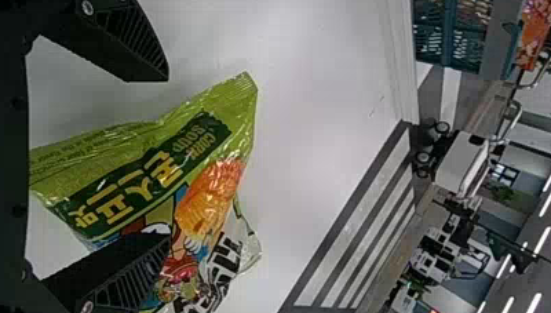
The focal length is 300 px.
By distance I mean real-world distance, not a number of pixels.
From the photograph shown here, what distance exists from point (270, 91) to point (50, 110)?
0.644 ft

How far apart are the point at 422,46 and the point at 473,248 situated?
38.474ft

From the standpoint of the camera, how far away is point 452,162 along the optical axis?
386.1 centimetres

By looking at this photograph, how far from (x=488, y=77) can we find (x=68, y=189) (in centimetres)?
56.4

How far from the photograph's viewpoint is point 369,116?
0.540 metres

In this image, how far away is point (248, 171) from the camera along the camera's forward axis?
0.350 m

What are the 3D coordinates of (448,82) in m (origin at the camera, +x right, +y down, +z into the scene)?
(2.209, -0.953, 3.775)

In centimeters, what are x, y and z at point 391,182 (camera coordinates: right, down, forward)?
(148.0, 33.3, 378.4)

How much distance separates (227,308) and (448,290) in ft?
47.491

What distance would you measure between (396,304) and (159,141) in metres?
9.096

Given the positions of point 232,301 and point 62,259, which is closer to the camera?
point 62,259

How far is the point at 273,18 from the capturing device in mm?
281

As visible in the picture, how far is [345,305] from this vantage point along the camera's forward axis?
4.816 m

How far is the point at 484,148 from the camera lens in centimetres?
378.5

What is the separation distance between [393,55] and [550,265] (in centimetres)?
918.5

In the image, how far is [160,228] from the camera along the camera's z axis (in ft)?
0.645

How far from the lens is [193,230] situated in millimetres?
217

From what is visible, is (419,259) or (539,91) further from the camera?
(539,91)

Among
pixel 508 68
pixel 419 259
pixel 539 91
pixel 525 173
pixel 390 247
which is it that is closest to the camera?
pixel 508 68

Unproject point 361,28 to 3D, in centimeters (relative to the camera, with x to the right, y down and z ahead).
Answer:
(11.6, -17.3, 40.0)

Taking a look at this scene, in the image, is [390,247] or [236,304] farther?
[390,247]

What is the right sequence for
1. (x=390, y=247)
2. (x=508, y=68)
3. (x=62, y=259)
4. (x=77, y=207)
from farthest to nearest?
(x=390, y=247)
(x=508, y=68)
(x=62, y=259)
(x=77, y=207)

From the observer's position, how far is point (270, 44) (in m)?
0.293
